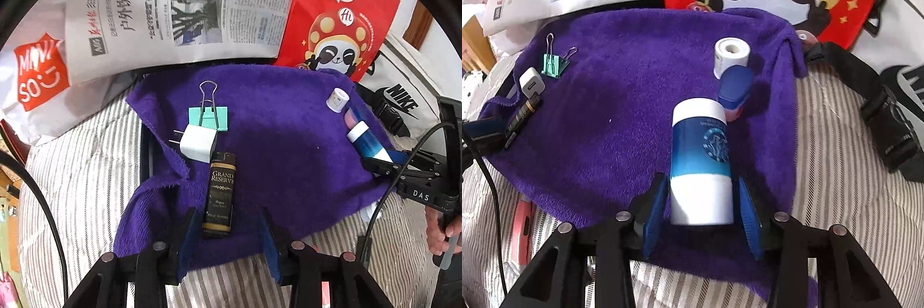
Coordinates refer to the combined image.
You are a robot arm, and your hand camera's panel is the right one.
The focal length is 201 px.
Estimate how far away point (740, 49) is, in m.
0.15
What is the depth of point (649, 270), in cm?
10.7
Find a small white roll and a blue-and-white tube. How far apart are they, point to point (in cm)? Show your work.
Small white roll: pixel (731, 57), depth ~ 15.1 cm
Blue-and-white tube: pixel (702, 163), depth ~ 10.5 cm
Offset in the image plane ~ 7.7 cm
Depth offset = 15.1 - 10.5 = 4.6 cm
Total distance = sqrt(offset in the image plane**2 + depth offset**2) = sqrt(7.7**2 + 4.6**2) = 9.0 cm
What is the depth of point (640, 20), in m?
0.19
